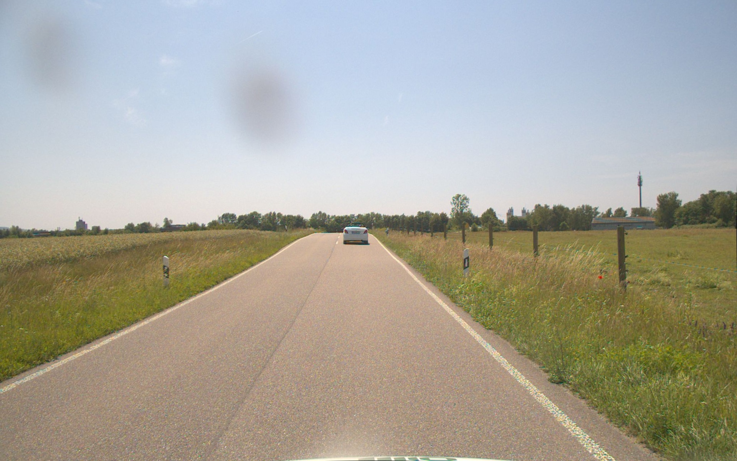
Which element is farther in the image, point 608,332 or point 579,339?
point 608,332

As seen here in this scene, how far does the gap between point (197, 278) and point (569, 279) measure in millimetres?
9923

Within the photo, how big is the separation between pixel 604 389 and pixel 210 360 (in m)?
4.29

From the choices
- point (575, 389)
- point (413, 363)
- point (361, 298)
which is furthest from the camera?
point (361, 298)

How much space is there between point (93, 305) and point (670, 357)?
9257 millimetres

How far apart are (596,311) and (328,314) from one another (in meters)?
4.35

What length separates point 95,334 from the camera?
9.22 meters

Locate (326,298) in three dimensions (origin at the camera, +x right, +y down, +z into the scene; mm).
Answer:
(-1002, 1421, 12878)

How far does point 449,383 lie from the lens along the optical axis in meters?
6.02

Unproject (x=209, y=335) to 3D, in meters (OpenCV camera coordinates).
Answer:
(-2.36, 1.49, 8.90)

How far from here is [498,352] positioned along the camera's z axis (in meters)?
7.53

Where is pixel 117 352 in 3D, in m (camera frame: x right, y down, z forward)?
(-3.31, 1.54, 7.99)

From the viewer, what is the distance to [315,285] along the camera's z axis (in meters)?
15.8

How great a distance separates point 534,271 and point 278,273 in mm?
8830

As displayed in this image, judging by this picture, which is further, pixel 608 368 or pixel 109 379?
pixel 109 379

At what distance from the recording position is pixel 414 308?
11.3m

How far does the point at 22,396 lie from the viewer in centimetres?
614

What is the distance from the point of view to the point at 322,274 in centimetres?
1878

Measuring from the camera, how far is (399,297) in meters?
13.1

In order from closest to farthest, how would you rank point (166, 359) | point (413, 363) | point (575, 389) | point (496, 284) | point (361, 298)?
point (575, 389) < point (413, 363) < point (166, 359) < point (496, 284) < point (361, 298)

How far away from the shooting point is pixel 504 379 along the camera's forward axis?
20.5ft

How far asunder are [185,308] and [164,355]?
4.84m
